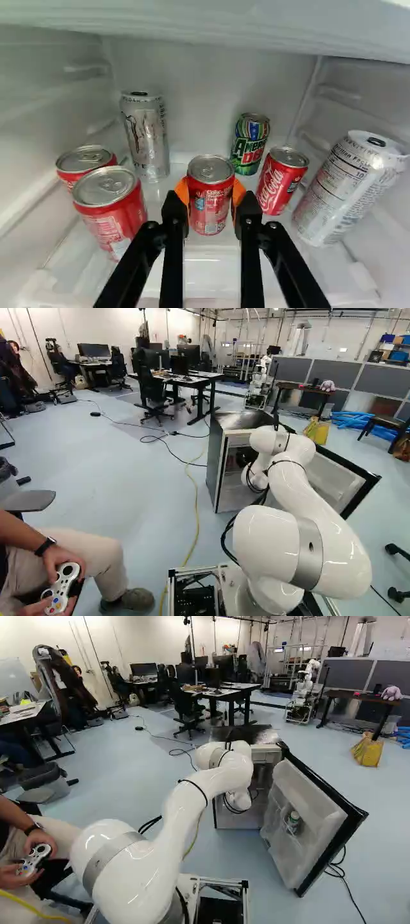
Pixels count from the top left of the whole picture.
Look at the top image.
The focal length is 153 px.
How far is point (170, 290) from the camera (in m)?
0.082
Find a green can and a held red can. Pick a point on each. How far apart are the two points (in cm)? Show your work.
Green can: pixel (248, 146), depth ~ 28.2 cm
Held red can: pixel (210, 202), depth ~ 15.4 cm
Difference across the image ~ 9.8 cm
Depth difference = 28.2 - 15.4 = 12.8 cm
Total distance = sqrt(difference across the image**2 + depth difference**2) = sqrt(9.8**2 + 12.8**2) = 16.1 cm
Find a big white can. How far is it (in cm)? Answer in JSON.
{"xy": [343, 187], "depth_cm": 16.1}
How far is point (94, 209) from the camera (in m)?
0.128
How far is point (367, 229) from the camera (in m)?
0.190
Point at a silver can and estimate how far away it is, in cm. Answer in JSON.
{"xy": [148, 137], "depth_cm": 23.6}
